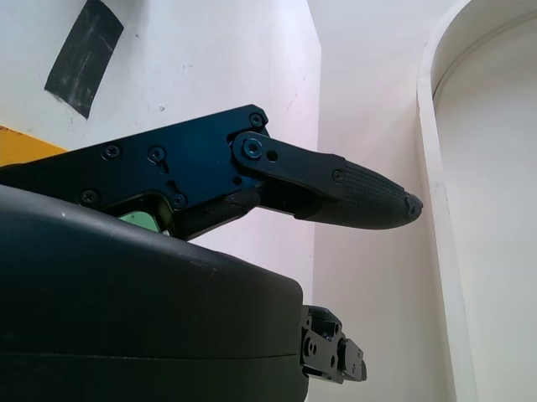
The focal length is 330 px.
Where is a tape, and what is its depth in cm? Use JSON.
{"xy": [85, 55], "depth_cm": 20.8}
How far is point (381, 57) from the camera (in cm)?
85.2
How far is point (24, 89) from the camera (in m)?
0.171
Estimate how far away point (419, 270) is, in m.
0.626
